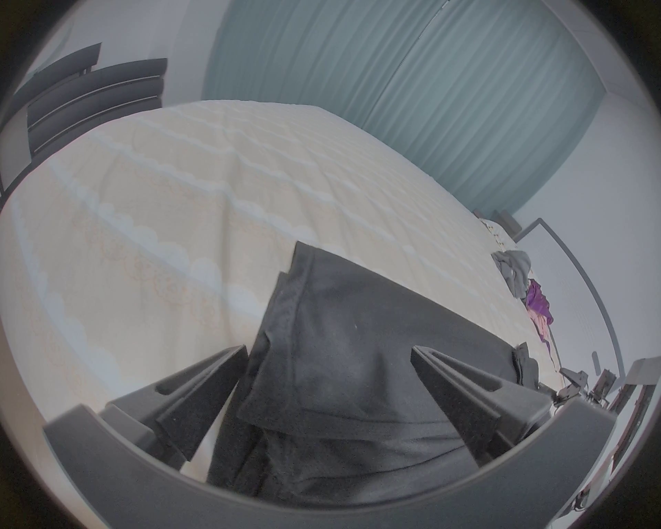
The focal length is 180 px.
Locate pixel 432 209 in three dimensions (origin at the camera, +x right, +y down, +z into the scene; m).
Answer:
(0.288, -0.153, 0.445)

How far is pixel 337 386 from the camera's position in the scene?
0.284 feet

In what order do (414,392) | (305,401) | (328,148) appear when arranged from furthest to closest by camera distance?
(328,148) > (414,392) > (305,401)

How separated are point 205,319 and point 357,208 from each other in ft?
0.697

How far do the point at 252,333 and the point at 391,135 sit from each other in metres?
1.613

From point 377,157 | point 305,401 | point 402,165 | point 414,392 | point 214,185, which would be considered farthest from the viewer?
point 402,165

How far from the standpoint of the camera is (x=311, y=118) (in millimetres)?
538

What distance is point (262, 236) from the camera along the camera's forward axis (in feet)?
0.450

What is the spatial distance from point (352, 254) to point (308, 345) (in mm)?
102

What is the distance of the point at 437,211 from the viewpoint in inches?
18.37

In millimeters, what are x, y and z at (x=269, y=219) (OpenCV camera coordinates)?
(-52, -39, 150)

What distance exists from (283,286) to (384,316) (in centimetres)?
7.8

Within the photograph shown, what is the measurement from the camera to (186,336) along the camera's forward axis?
74 mm

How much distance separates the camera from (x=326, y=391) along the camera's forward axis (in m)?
0.083

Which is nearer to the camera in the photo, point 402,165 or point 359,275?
point 359,275

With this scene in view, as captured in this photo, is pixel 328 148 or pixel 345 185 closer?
pixel 345 185

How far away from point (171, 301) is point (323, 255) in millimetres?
106

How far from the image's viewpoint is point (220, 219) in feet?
0.408

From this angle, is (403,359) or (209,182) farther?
(209,182)

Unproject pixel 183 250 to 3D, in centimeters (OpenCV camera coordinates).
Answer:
(-9.6, -1.0, 9.8)

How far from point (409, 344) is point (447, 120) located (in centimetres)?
167.9

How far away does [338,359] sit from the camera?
9.7cm

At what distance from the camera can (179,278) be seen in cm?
8.8
